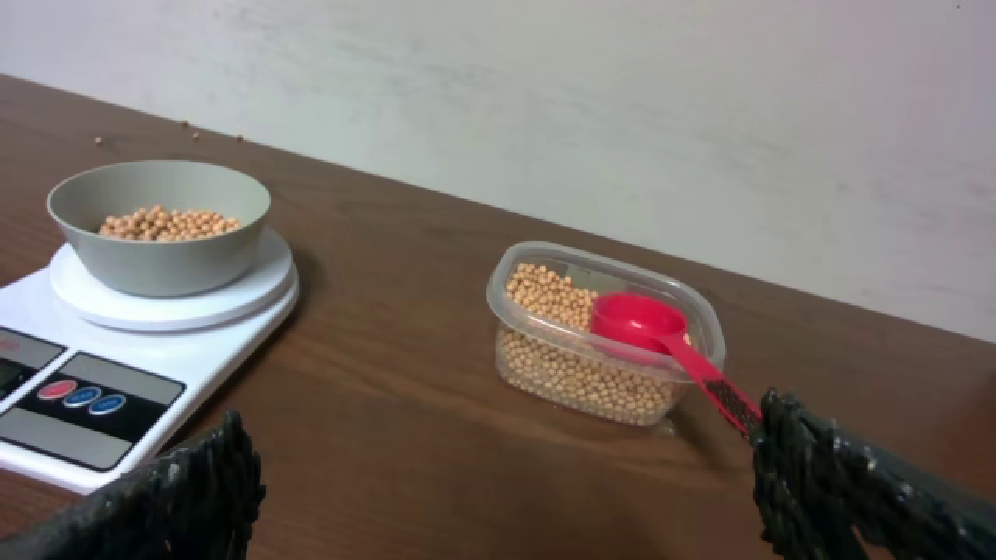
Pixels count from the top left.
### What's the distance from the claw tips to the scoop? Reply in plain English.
Something like 267 mm.

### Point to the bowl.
(x=159, y=229)

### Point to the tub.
(x=579, y=375)

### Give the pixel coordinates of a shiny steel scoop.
I can't tell, because I don't see any shiny steel scoop.

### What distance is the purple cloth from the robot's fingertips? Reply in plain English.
I don't see the purple cloth anywhere in the frame.

